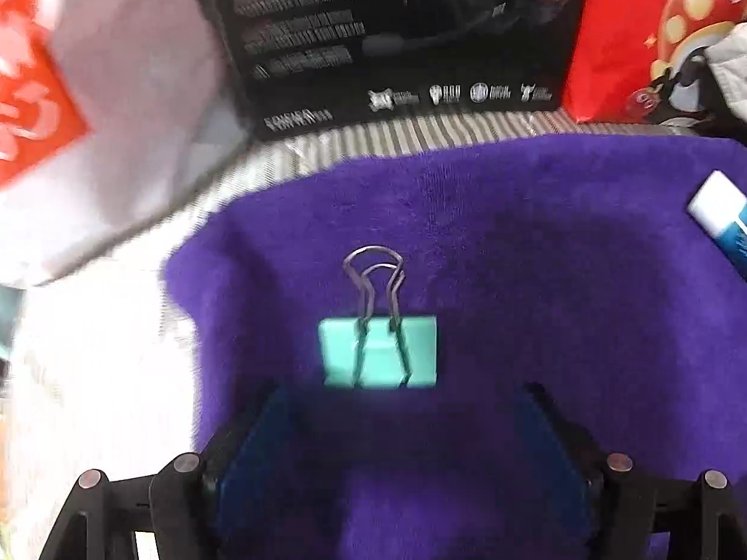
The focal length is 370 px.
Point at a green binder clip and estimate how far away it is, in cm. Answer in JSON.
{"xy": [370, 352], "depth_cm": 12.9}
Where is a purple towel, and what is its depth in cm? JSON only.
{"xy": [559, 261], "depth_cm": 15.4}
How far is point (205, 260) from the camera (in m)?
0.129
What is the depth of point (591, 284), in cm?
14.9
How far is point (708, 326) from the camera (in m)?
0.137
